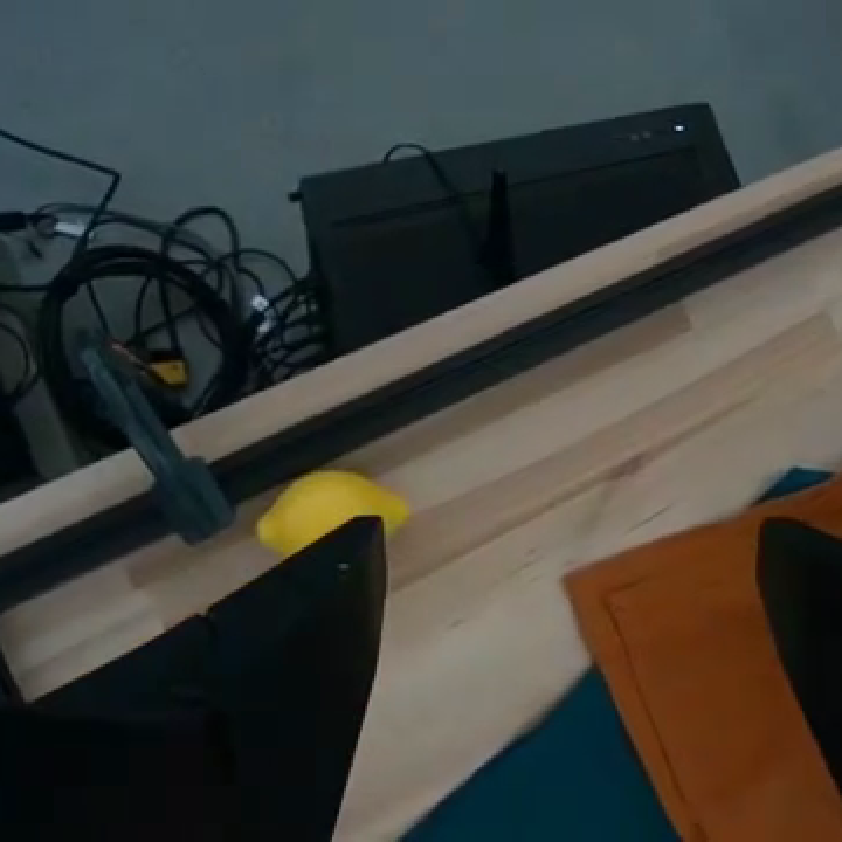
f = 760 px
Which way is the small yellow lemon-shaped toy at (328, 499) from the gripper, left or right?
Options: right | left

left

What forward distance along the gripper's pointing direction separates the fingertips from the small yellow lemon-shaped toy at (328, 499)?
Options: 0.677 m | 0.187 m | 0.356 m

0.187 m

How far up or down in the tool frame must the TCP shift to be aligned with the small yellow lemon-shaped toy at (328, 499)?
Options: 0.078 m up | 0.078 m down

0.078 m down

